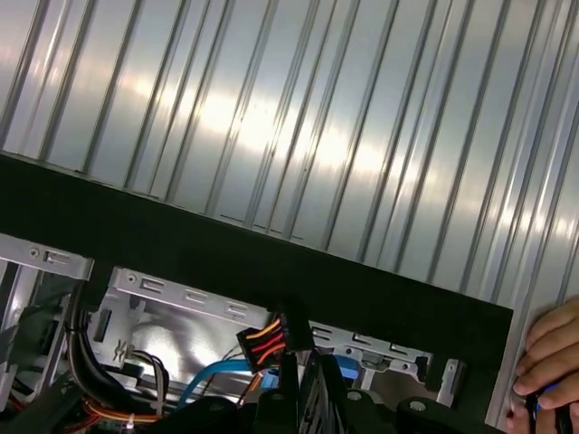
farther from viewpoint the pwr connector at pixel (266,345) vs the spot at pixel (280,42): The spot at pixel (280,42).
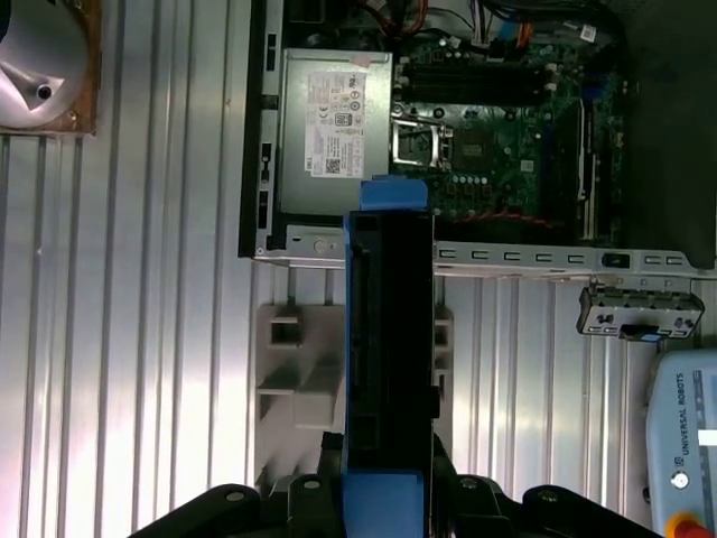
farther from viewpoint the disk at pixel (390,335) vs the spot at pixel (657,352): The spot at pixel (657,352).
